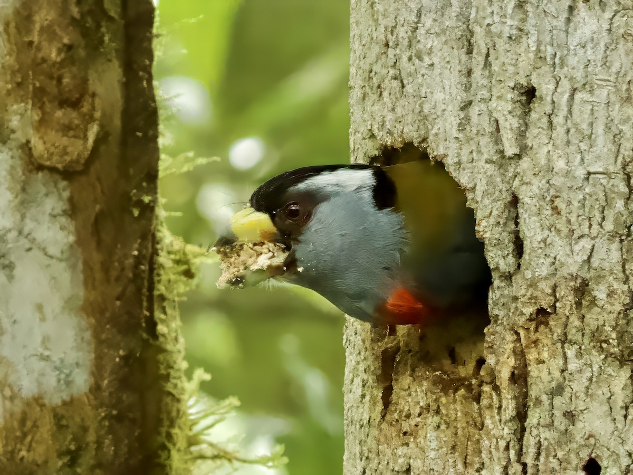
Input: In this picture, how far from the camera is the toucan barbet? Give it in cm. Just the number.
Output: 29.2
